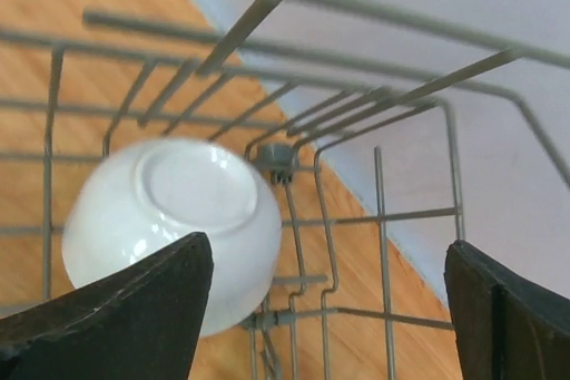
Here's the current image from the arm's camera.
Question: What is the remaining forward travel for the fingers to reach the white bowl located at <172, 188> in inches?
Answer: ~2.0 inches

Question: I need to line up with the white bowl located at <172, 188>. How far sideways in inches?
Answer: 2.7 inches to the left

